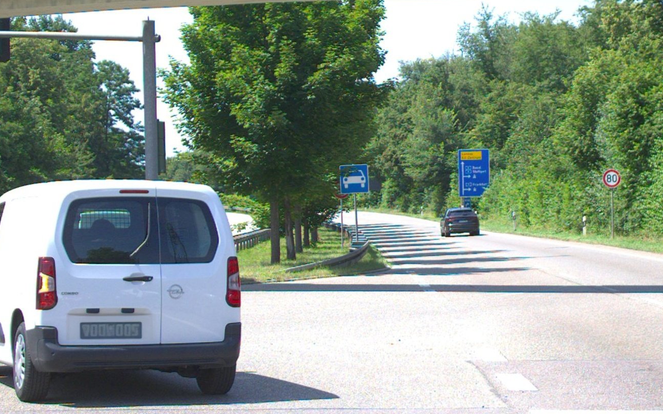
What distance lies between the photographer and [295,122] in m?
43.1

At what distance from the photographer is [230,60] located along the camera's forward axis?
4447 centimetres

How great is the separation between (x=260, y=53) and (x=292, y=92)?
4.57ft

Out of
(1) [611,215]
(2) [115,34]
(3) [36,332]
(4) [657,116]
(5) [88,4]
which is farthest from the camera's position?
(1) [611,215]

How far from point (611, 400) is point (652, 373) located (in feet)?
8.72

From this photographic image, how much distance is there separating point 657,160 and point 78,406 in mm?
54556

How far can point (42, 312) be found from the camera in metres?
13.7

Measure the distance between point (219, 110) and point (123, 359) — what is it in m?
30.7

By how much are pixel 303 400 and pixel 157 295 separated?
1.63 metres

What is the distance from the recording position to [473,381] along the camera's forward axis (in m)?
16.1

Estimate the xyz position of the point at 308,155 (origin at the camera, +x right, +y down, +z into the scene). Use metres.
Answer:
(-0.60, -1.30, 44.92)

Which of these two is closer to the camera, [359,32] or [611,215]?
[359,32]

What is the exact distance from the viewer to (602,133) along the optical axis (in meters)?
79.4

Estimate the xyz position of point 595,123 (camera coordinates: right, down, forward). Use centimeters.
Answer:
(1206, -376, 7948)

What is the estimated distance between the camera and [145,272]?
13616mm

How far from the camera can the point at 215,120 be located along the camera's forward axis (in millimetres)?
45051

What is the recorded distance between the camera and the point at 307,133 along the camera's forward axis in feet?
145

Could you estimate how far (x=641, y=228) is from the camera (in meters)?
71.3

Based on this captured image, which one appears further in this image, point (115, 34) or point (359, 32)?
point (359, 32)

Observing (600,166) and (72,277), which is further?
(600,166)

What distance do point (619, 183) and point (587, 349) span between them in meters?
50.8

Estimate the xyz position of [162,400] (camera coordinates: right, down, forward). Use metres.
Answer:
(-1.38, 1.58, 14.33)

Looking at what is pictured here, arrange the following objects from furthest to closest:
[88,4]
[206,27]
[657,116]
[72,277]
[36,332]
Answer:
[657,116], [206,27], [88,4], [36,332], [72,277]
